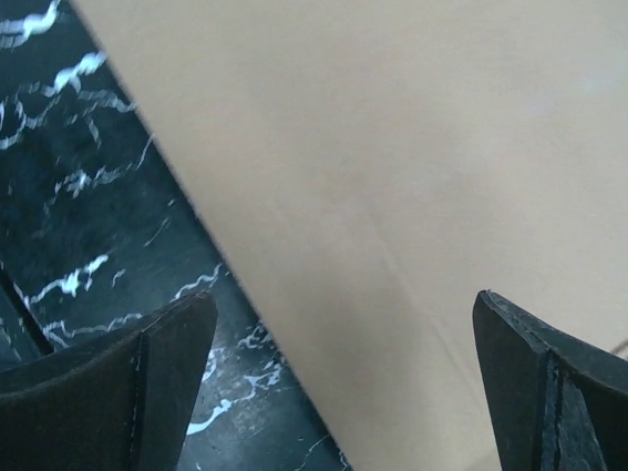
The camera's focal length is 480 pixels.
Tell me the distance between the camera and the surface at (556, 132). Around 211 mm
Tell me the distance between the camera and the surface at (604, 418). Around 65 mm
Tell me the distance between the camera and the surface at (130, 305). Around 259 mm
Tell me the distance between the camera and the surface at (151, 422). Around 108 mm
Tell me the distance between the camera and the surface at (426, 391). Around 198 mm
